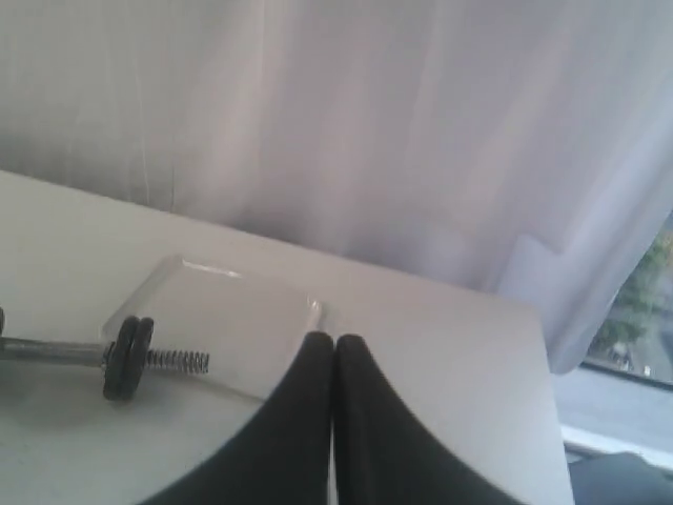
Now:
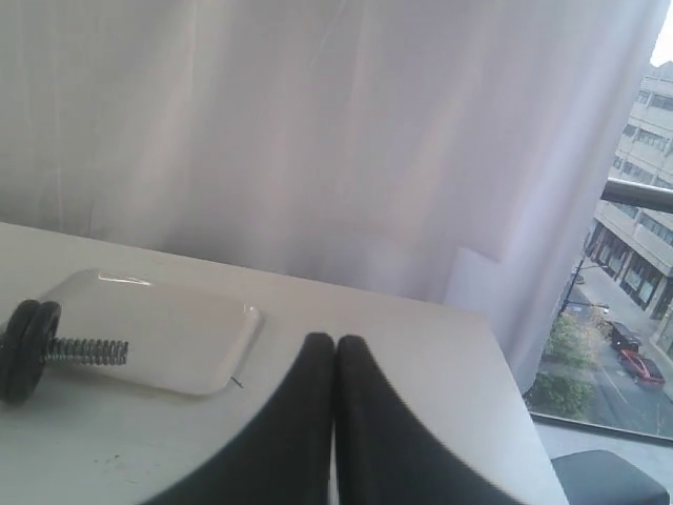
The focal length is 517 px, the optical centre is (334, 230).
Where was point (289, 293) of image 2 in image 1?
[350, 281]
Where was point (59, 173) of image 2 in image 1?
[142, 155]
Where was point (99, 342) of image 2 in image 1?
[186, 354]
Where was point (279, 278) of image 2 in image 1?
[341, 263]
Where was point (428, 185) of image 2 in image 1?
[490, 184]
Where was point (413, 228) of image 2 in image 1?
[473, 222]
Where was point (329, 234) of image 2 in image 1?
[390, 221]
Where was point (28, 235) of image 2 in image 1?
[120, 211]
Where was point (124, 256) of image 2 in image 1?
[203, 236]
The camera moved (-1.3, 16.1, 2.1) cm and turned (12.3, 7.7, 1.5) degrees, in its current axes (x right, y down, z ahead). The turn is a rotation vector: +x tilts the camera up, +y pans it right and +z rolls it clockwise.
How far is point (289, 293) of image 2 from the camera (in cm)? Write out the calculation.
Same point in image 1: (350, 281)
Lens distortion: small
With the camera's turn undone = (350, 281) rotated by (-12.3, -7.7, -1.5) degrees = (282, 398)
Parallax in y = 398 - 293 = 105 px
Pixels from centre = 398 - 230 = 168 px
Depth = (focal length × move down - pixels from centre × move ahead) / parallax = (517 × 16.1 - 168 × 2.1) / 105 = (8323.7 - 352.8) / 105 = 7970.9 / 105 = 75.9 cm
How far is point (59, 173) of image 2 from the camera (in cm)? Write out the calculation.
Same point in image 1: (142, 155)
Lens distortion: small
With the camera's turn undone = (142, 155) rotated by (-12.3, -7.7, -1.5) degrees = (59, 272)
Parallax in y = 272 - 173 = 99 px
Pixels from centre = 272 - 230 = 42 px
Depth = (focal length × move down - pixels from centre × move ahead) / parallax = (517 × 16.1 - 42 × 2.1) / 99 = (8323.7 - 88.2) / 99 = 8235.5 / 99 = 83.2 cm
